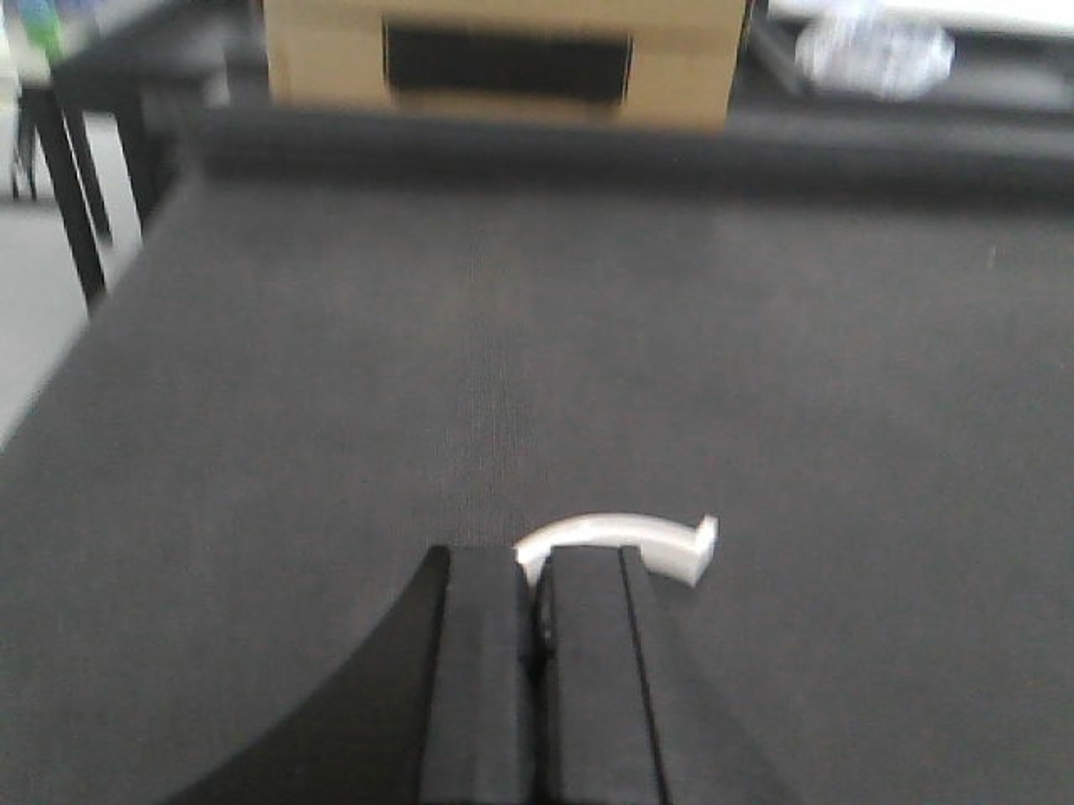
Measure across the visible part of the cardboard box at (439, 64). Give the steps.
Actual size ~ 45.4 cm
Edges: (271, 64), (735, 64)
Size in the image = 735 - 271 = 464 px
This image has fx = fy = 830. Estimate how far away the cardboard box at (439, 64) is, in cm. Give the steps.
Depth = focal length * actual size / size in the image = 830 * 45.4 / 464 = 81.2 cm
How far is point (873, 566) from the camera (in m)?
0.489
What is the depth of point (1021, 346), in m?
0.694
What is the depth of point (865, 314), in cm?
71.4
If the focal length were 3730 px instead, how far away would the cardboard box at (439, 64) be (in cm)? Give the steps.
Depth = focal length * actual size / size in the image = 3730 * 45.4 / 464 = 365.0 cm
